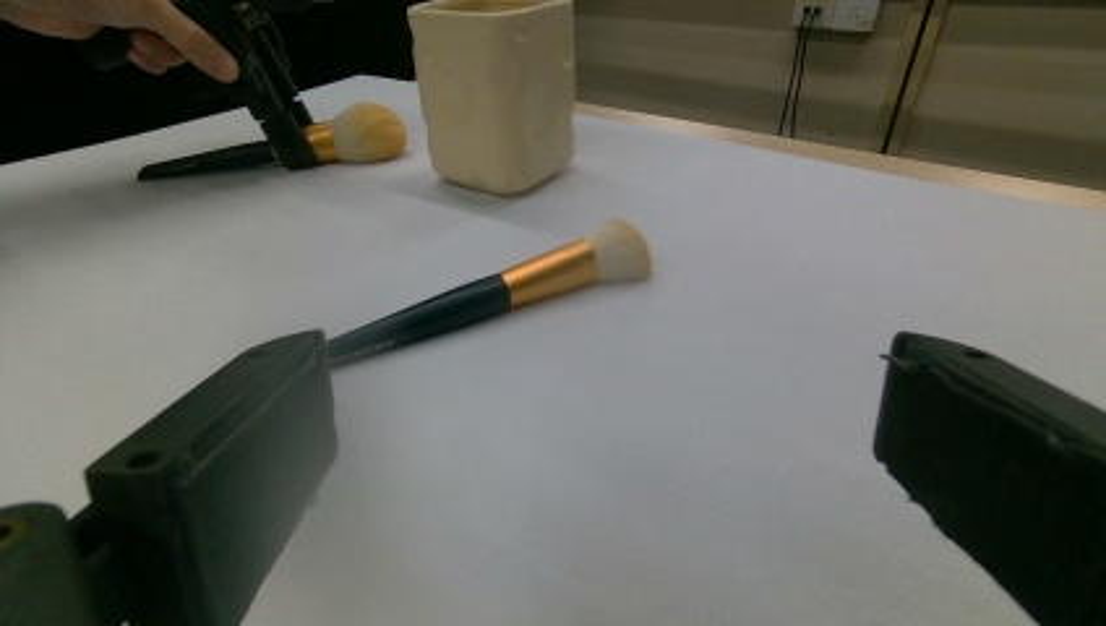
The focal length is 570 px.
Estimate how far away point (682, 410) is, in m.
0.21
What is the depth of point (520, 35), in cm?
31.0
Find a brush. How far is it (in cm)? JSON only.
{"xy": [603, 256], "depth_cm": 27.0}
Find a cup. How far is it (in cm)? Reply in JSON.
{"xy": [494, 45], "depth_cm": 30.8}
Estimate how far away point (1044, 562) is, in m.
0.07
